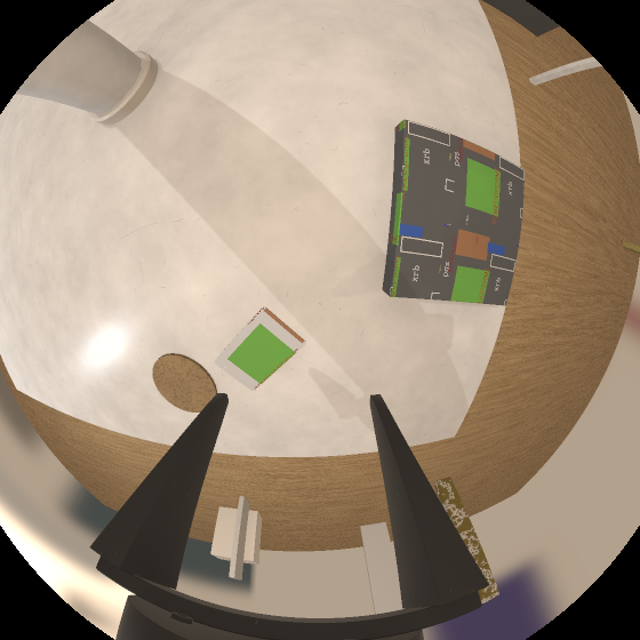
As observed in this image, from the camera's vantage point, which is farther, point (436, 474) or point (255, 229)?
point (436, 474)

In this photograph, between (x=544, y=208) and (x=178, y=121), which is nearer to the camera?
(x=178, y=121)

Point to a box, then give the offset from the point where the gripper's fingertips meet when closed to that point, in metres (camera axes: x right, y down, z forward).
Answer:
(452, 218), offset (0.121, -0.125, 0.046)

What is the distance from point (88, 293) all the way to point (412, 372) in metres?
0.395

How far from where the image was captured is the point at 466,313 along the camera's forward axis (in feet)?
0.733

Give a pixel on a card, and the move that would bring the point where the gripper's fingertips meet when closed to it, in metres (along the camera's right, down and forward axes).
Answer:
(260, 350), offset (-0.046, -0.012, 0.108)

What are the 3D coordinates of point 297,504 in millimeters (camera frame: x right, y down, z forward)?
(-198, 1641, 1650)

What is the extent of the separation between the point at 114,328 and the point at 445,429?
470mm

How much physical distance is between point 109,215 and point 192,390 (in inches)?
8.48

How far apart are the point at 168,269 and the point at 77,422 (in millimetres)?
2595

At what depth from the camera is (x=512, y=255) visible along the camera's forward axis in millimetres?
176

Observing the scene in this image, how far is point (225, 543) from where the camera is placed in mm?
1323

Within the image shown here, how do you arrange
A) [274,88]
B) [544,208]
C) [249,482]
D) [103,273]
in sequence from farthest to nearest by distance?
[249,482] > [544,208] > [103,273] > [274,88]

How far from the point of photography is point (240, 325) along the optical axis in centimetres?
21.3

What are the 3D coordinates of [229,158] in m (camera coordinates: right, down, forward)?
(-0.075, -0.134, 0.153)

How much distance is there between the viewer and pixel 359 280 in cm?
20.3

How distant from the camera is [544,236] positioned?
0.837 m

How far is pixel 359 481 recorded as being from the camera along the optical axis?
4.970ft

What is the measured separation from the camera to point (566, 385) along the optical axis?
141.8 centimetres

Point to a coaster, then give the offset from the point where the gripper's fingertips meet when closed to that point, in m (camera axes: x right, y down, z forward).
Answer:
(183, 382), offset (-0.143, 0.030, 0.115)
